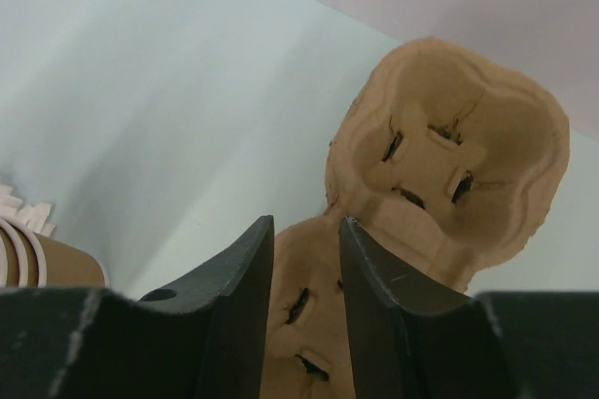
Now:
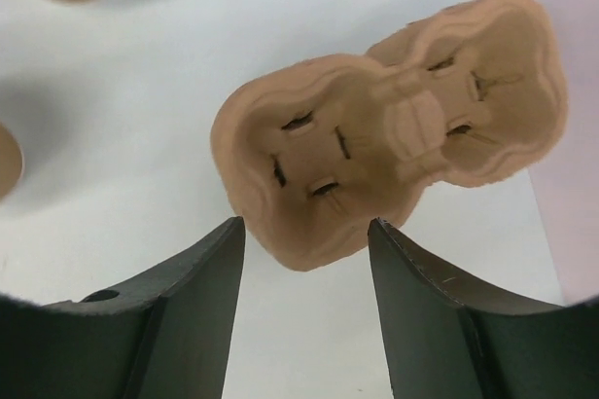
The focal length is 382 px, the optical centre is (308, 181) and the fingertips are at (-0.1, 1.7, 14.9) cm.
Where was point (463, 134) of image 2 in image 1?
[469, 192]
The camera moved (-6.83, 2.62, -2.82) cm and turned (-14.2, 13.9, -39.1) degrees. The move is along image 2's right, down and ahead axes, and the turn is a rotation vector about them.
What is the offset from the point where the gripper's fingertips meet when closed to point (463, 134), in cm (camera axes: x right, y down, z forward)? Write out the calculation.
Match in image 1: (469, 192)
Lens distortion: small
With the camera's turn undone = (469, 192) rotated by (14.2, -13.9, 39.1) degrees = (364, 169)
Disparity in x = 364 - 463 = -99 px
Pixels from centre = 364 - 308 = 56 px
Depth = (focal length × move right - pixels from centre × move ahead) / disparity = (382 × (-6.83) - 56 × (-2.82)) / (-99) = (-2609.06 - (-157.92)) / (-99) = -2451.14 / (-99) = 24.8 cm
Right of the camera = (x - centre x) × depth / focal length = (463 - 308) × 24.8 / 382 = 10.1 cm
Down from the camera = (y - centre y) × depth / focal length = (134 - 181) × 24.8 / 382 = -3.1 cm
Offset = (right, down, depth) - fingertips = (10.1, -3.1, 24.8) - (-0.1, 1.7, 14.9) = (10.2, -4.8, 9.9) cm
Between the fingers? no
